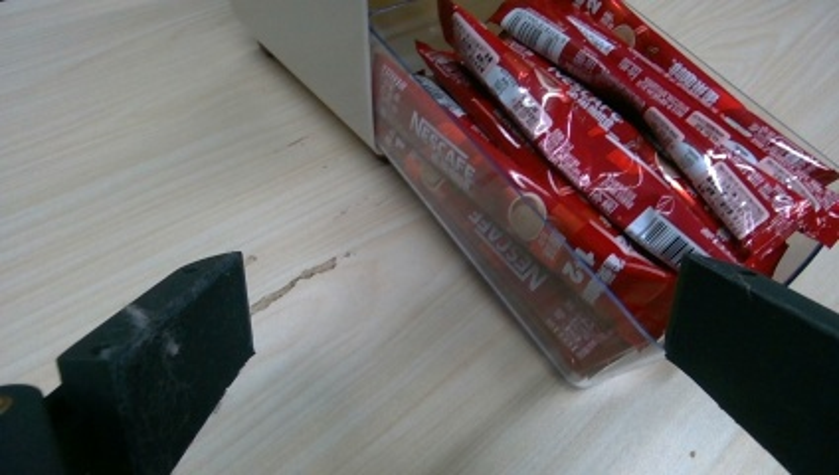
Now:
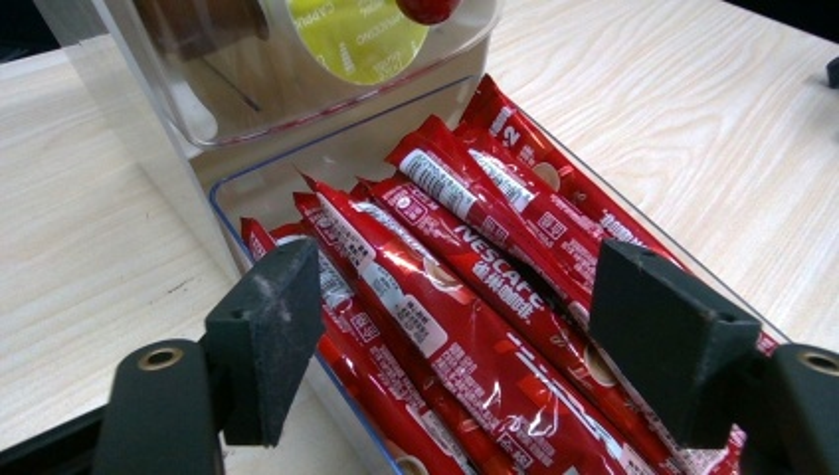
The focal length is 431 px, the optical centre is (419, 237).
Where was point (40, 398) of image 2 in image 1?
[203, 208]
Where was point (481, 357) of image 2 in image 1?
[578, 139]
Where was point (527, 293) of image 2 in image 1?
[608, 112]
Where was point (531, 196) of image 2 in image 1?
[611, 47]
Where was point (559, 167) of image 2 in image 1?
[635, 27]
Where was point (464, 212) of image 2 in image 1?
[557, 52]
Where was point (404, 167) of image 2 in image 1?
[506, 22]
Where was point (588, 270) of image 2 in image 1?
[660, 100]
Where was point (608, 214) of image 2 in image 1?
[677, 63]
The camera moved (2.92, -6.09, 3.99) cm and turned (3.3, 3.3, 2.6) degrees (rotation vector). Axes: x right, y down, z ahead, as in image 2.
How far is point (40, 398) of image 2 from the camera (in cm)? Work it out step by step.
Same point in image 1: (203, 208)
Lens distortion: small
Corrected for the turn = (203, 208) rotated by (-3.3, -3.3, -2.6) degrees = (171, 243)
Disparity in y = 243 − 398 = -155 px
Pixels from centre = 243 − 237 = 6 px
Depth = (focal length × move down − pixels from centre × move ahead) ÷ disparity = (431 × (-6.09) − 6 × 3.99) ÷ (-155) = (-2624.79 − 23.94) ÷ (-155) = -2648.73 ÷ (-155) = 17.1 cm
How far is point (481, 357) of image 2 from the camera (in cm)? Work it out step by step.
Same point in image 1: (578, 139)
Lens distortion: small
Corrected for the turn = (578, 139) rotated by (-3.3, -3.3, -2.6) degrees = (545, 160)
Disparity in y = 160 − 357 = -197 px
Pixels from centre = 160 − 237 = -77 px
Depth = (focal length × move down − pixels from centre × move ahead) ÷ disparity = (431 × (-6.09) − (-77) × 3.99) ÷ (-197) = (-2624.79 − (-307.23)) ÷ (-197) = -2317.56 ÷ (-197) = 11.8 cm
